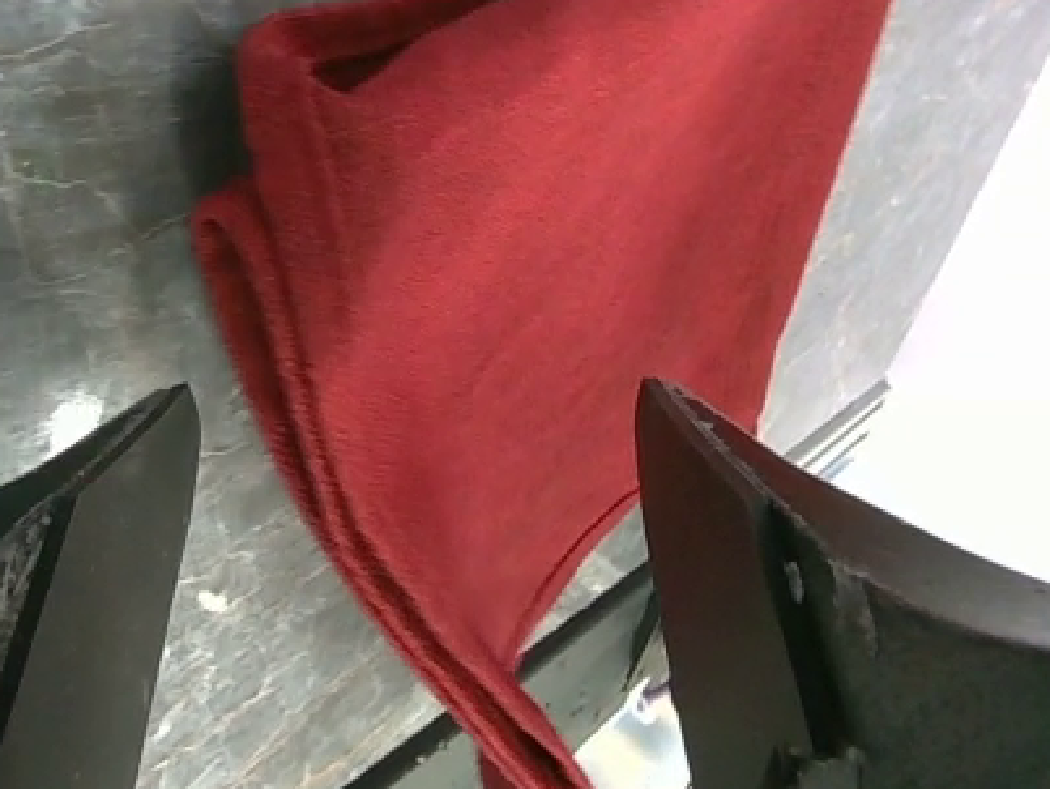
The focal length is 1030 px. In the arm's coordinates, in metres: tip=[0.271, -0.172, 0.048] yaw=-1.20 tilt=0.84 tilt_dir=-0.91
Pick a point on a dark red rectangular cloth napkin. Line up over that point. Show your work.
Dark red rectangular cloth napkin: pixel (547, 168)
Where the gripper would land: (317, 342)
Error right in the image ~ 0.063 m
Error up in the image ~ 0.001 m
Image right, in the arm's axes = (cos(yaw), sin(yaw)) = (cos(-1.20), sin(-1.20)) = (0.362, -0.932)
Image up, in the arm's axes = (-sin(yaw), cos(yaw)) = (0.932, 0.362)
Move = error right * image right + error up * image up = 0.063 * (0.362, -0.932) + 0.001 * (0.932, 0.362) = (0.024, -0.058) m
Goal = tip + move = (0.271, -0.172) + (0.024, -0.058) = (0.295, -0.230) m
Distance to move = sqrt(0.024**2 + (-0.058)**2) = 0.063 m
Lined up already (within 0.02 m)? 0.063 >= 0.02, so no
